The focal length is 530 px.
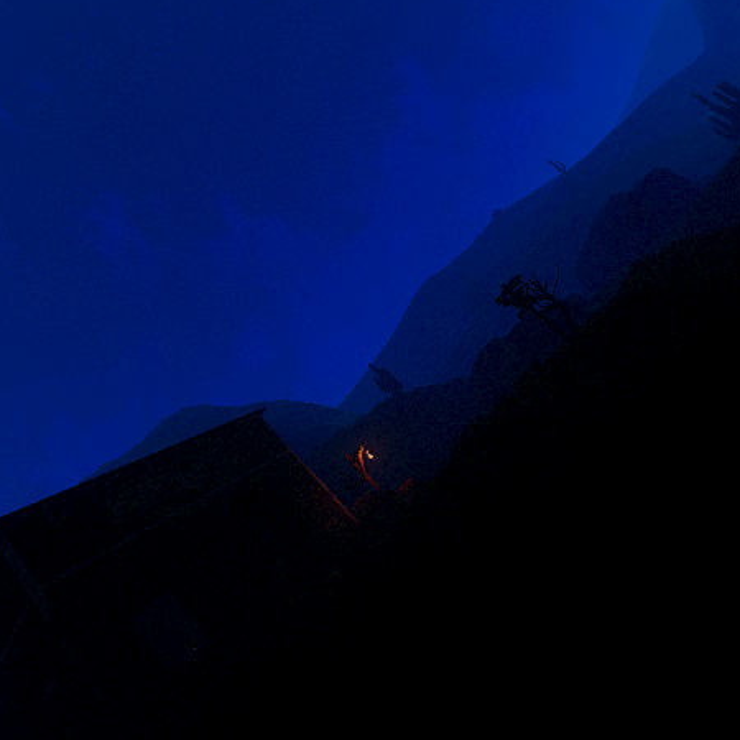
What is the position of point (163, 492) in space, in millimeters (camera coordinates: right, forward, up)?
(-6617, 17352, -3893)

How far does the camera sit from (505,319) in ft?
227

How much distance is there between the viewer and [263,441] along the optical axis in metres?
21.4

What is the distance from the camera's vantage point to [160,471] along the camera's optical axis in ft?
58.6

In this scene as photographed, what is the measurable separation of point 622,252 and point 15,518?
44.4 metres

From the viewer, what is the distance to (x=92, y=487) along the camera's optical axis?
16.2 m

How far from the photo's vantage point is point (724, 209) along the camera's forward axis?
98.9 ft

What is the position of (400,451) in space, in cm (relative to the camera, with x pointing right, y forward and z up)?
(213, 3738, -565)

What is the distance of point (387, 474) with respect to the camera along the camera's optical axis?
3647cm

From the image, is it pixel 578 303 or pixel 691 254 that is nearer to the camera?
pixel 691 254

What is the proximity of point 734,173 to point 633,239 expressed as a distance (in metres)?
10.9

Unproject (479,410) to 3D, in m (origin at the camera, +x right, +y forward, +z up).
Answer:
(7.62, 36.86, -2.77)

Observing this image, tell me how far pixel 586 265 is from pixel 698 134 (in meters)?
31.2

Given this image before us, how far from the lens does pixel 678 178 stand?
40.4m

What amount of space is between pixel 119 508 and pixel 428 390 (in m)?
31.3

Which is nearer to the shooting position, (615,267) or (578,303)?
(578,303)

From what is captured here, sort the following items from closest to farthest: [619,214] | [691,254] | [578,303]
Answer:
[691,254] → [578,303] → [619,214]

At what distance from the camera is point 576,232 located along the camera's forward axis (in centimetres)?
6340

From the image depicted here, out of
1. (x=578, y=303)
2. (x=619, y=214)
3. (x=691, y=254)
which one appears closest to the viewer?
(x=691, y=254)

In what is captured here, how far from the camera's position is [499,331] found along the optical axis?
69.8 m

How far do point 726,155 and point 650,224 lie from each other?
2828 centimetres

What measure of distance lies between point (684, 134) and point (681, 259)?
60655 millimetres

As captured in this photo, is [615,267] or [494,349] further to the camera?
[615,267]
